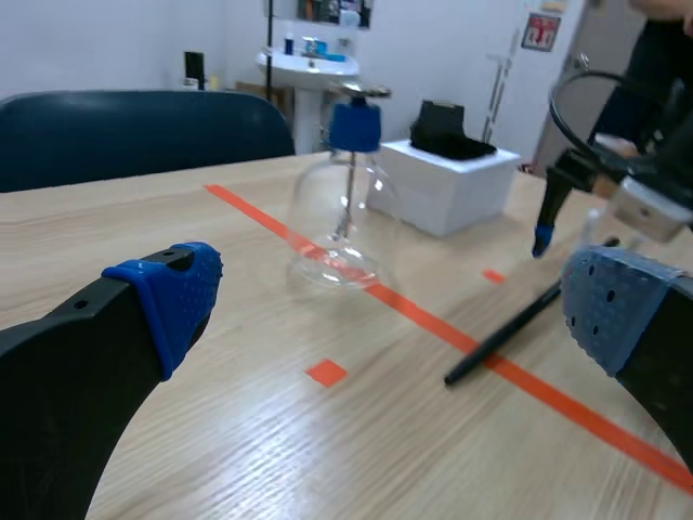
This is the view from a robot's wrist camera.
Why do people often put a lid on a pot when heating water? A lid traps heat and steam, so the water boils sooner and uses less energy.
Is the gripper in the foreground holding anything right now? No, nothing is between its fingers.
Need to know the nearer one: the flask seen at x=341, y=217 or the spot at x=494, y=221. flask seen at x=341, y=217
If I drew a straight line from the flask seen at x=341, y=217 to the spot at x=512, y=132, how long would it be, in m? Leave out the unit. 2.561
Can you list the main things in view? I can see a wooden table with red tape, a clear glass vessel with a blue top, a black stick-like object, a white box with something black on it, a dark chair, a sink and parts of robot grippers.
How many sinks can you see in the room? There is one sink, by the back wall.
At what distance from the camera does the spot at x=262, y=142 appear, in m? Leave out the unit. 0.714
